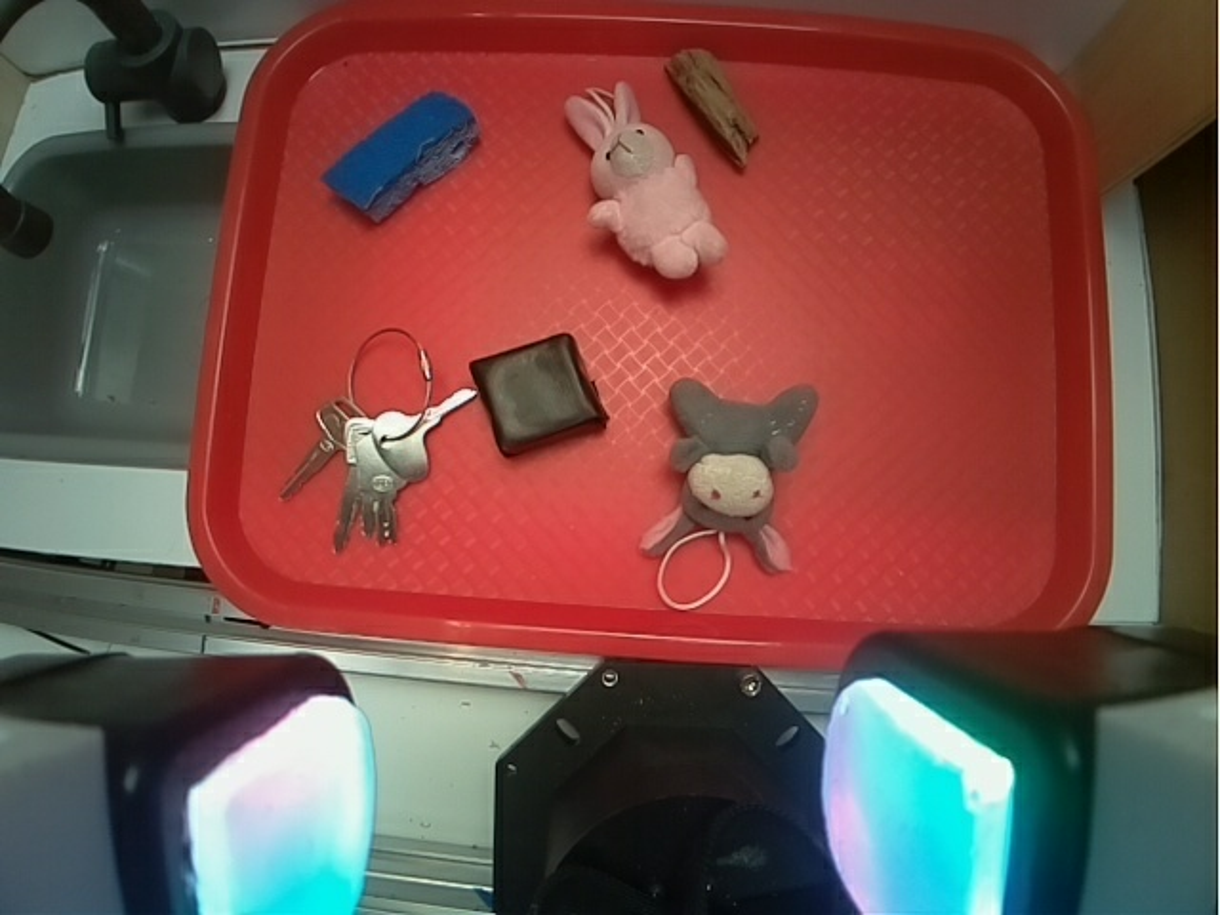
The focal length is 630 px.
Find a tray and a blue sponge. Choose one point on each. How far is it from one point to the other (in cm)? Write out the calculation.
Tray: at (915, 286), depth ≈ 29.6 cm
Blue sponge: at (403, 155), depth ≈ 29.4 cm
Difference in the image plane ≈ 25.4 cm
Depth difference = 29.6 − 29.4 = 0.2 cm
Straight-line distance = √(difference in the image plane² + depth difference²) = √(25.4² + 0.2²) = 25.4 cm
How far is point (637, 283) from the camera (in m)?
0.299
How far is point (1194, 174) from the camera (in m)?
0.262
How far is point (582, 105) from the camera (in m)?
0.296
